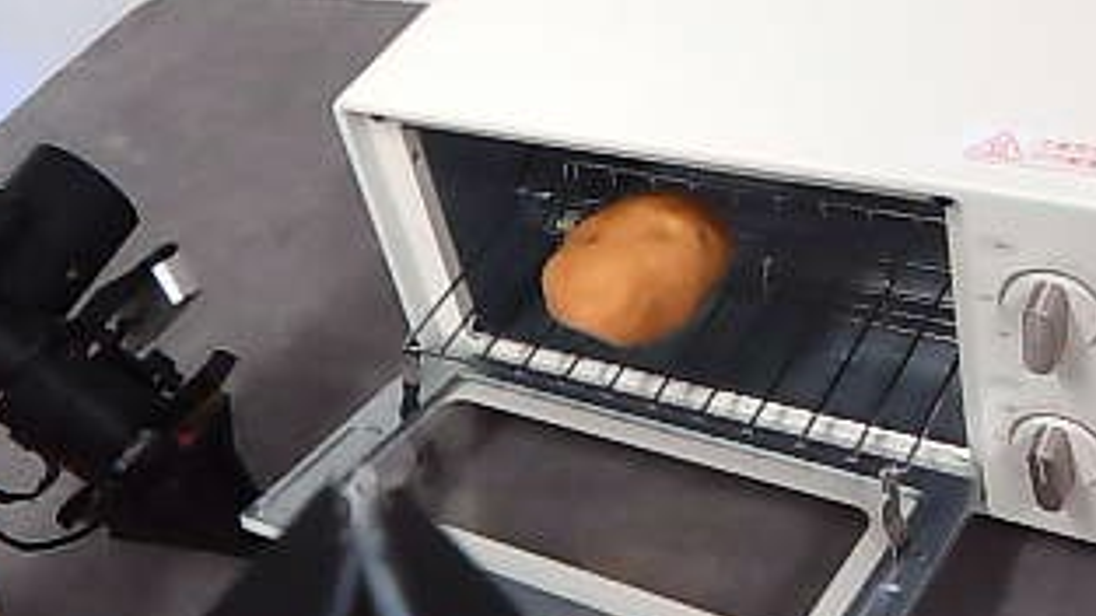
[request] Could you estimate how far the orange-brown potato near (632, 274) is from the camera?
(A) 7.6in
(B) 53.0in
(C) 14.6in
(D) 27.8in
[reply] D
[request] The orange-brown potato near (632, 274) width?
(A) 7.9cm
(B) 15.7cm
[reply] A
